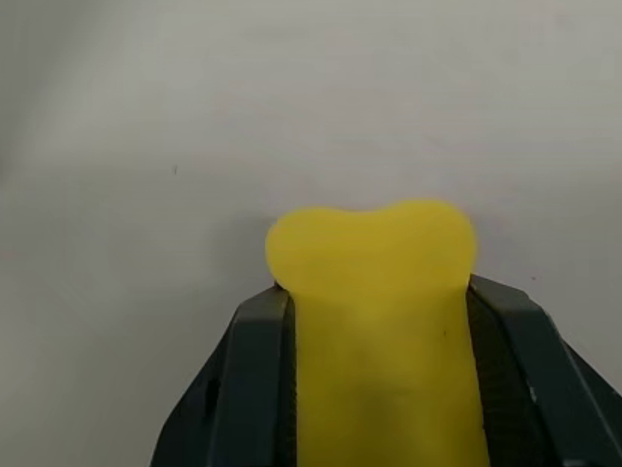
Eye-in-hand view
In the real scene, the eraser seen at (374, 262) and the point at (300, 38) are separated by 58 mm, point to point.
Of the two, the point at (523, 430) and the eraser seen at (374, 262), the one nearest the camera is the point at (523, 430).
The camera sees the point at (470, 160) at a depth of 119 mm.
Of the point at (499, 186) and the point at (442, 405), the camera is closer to the point at (442, 405).
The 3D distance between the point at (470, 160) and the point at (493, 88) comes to 20 mm.
